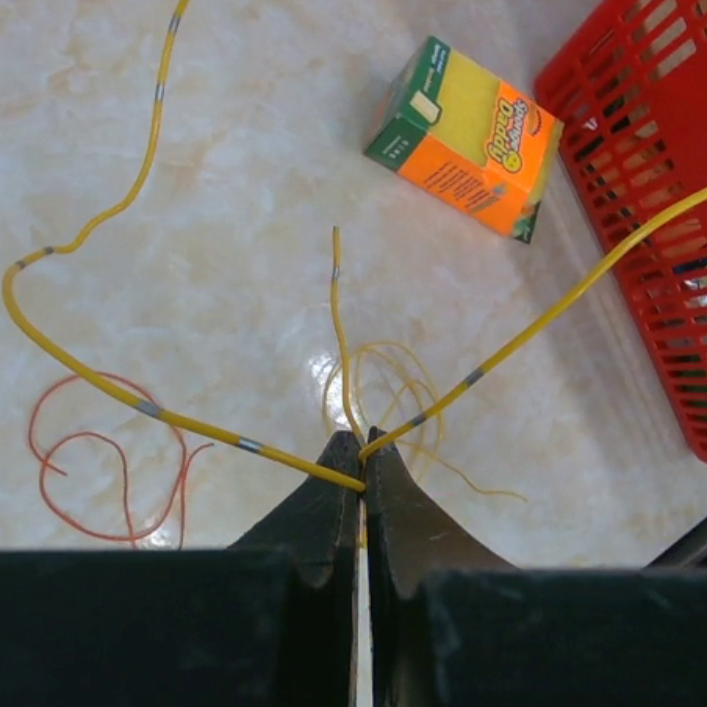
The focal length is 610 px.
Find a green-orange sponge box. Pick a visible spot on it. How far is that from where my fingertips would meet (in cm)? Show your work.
Where the fingertips would meet: pixel (363, 447), depth ≈ 14.9 cm
Green-orange sponge box: pixel (465, 136), depth ≈ 42.9 cm
Forward = object depth - fingertip depth = 42.9 - 14.9 = 28.0 cm
Right of the fingertips ≈ 7.3 cm
Down from the fingertips ≈ -18.2 cm
Total distance = sqrt(forward^2 + right^2 + down^2) = sqrt(28.0^2 + 7.3^2 + (-18.2)^2) = 34.2 cm
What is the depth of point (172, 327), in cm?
41.0
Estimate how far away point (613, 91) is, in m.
0.456
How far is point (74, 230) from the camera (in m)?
0.393
